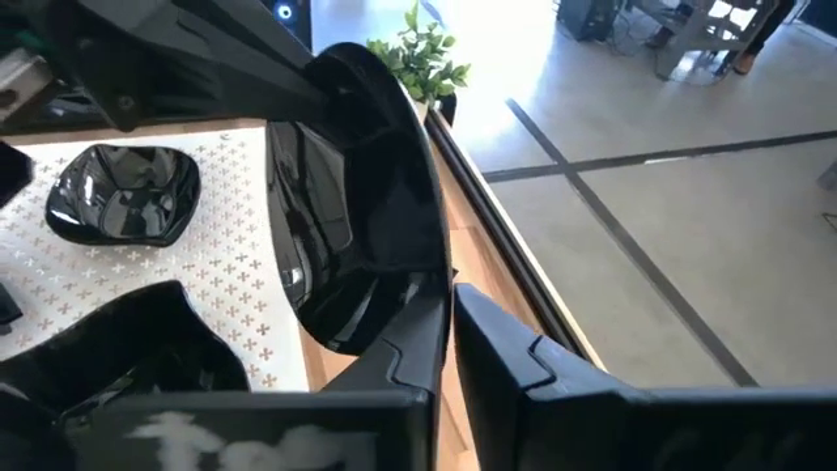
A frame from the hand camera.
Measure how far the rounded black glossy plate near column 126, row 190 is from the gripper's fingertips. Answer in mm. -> 259
